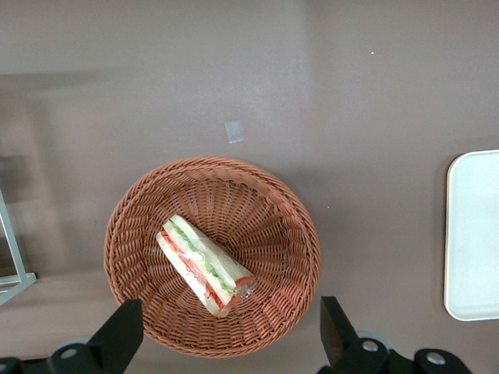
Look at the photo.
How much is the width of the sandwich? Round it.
6 cm
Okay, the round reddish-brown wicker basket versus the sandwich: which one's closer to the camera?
The sandwich
